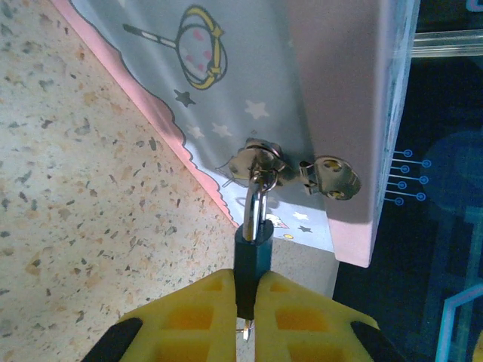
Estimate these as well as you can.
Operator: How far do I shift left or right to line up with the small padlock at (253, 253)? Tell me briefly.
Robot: It comes to 0.002m to the right.
